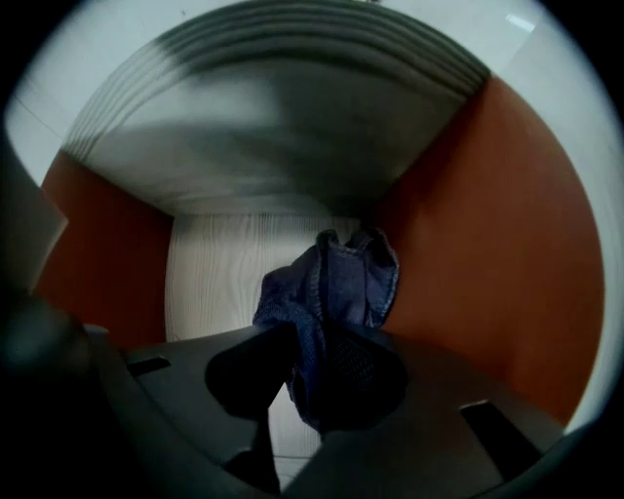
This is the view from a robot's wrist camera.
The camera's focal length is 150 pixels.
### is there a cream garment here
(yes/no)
No.

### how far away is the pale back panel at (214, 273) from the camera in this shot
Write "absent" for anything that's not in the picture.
Its depth is about 4.8 inches.

